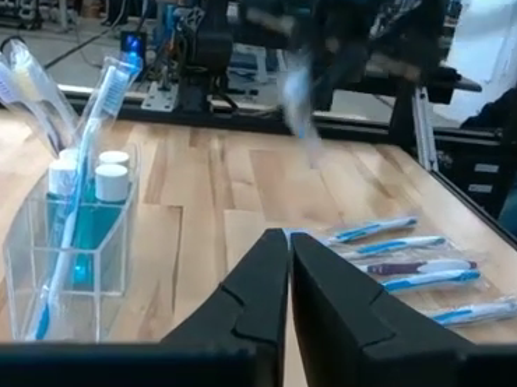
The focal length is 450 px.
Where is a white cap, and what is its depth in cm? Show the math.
Position in the image: (111, 173)
Endpoints: (112, 164), (112, 201)
Apparent size = 201 - 164 = 37 px
Real size ≈ 2.8 cm
Depth = focal length × real size / apparent size = 450 × 2.8 / 37 = 34.1 cm
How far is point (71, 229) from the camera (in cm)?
30.9
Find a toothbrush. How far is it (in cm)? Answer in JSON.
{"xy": [456, 277], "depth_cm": 42.2}
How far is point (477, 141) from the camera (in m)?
0.80
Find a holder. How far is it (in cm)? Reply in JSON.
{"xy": [67, 282], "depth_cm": 29.7}
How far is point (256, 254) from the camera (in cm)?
9.2
